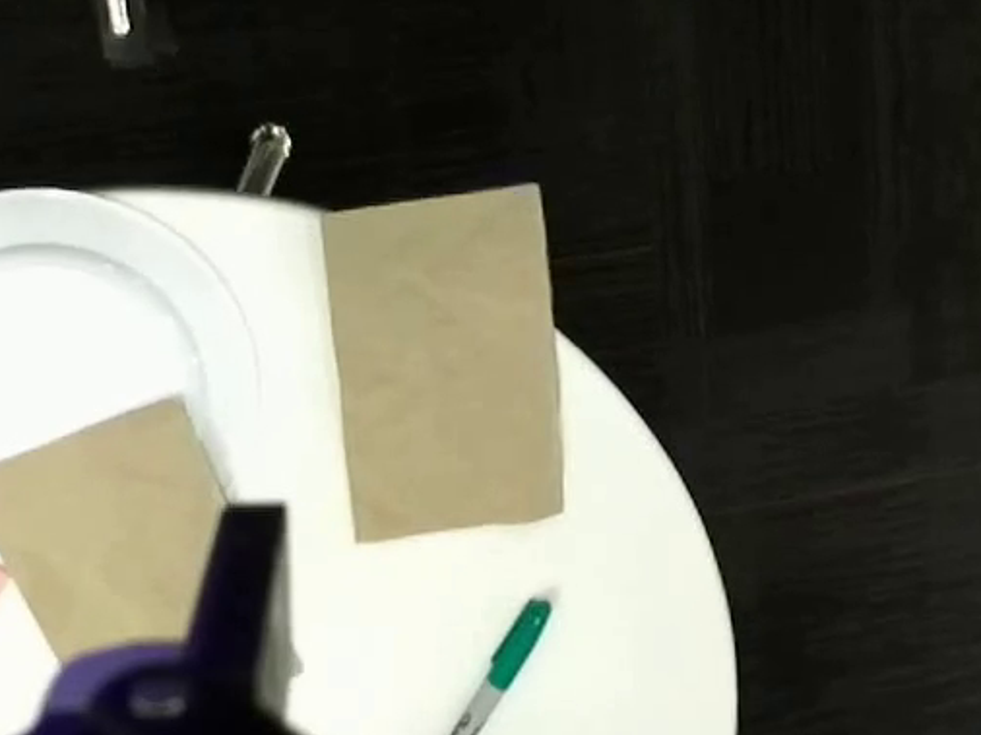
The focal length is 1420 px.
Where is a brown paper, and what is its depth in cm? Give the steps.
Position in the image: (437, 260)
Edge pixels: (428, 200), (465, 526)
Span in pixels = sqrt((465 - 428)^2 + (526 - 200)^2) = 328 px
Real span: about 16.1 cm
Depth = focal length * real span / span in pixels = 1420 * 16.1 / 328 = 69.7 cm
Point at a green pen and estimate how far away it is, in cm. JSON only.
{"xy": [522, 633], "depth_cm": 72.1}
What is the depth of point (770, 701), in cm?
163.2
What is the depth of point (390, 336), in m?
0.661
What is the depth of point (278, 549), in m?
0.147
